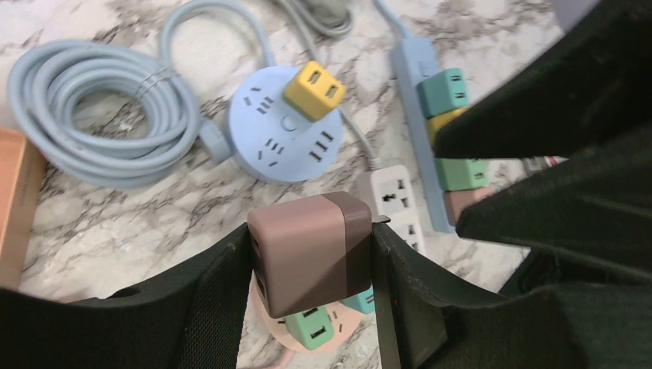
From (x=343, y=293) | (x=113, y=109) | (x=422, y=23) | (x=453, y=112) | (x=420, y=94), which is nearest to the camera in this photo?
(x=343, y=293)

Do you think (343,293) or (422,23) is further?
(422,23)

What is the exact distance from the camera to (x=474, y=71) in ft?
1.500

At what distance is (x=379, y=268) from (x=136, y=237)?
231 mm

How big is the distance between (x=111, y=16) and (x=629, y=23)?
33.9 centimetres

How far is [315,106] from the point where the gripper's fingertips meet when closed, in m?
0.156

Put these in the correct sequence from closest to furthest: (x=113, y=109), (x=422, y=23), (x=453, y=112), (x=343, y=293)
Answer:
(x=343, y=293) → (x=113, y=109) → (x=453, y=112) → (x=422, y=23)

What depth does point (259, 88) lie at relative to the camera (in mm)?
295

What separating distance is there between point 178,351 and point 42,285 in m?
0.253

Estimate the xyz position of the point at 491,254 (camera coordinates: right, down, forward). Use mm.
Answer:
(218, 89, 445)

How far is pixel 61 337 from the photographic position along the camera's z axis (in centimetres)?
4.3

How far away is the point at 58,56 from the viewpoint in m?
0.216

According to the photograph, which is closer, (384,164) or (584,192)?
(584,192)

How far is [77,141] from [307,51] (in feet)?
0.750

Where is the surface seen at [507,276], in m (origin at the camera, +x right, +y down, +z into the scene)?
(0.246, 0.121, 0.455)

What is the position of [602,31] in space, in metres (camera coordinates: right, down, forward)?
(0.102, -0.059, 0.124)

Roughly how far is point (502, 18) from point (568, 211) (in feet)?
1.636

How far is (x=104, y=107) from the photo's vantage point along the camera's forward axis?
0.268 meters

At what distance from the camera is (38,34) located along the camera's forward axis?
0.829 feet

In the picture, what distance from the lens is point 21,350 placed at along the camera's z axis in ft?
0.124

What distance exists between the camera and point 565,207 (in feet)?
0.347

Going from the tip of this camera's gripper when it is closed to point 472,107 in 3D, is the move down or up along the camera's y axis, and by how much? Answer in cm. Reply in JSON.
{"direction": "up", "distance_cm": 5.5}

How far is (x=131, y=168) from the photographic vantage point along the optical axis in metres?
0.220

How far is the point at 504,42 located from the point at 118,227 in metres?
0.545

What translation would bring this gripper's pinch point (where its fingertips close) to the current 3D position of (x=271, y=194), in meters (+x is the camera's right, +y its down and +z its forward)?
(-0.049, -0.013, 0.173)

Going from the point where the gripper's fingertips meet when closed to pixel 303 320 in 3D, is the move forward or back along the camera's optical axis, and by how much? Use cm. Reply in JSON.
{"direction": "forward", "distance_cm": 10.0}

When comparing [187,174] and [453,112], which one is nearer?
[187,174]
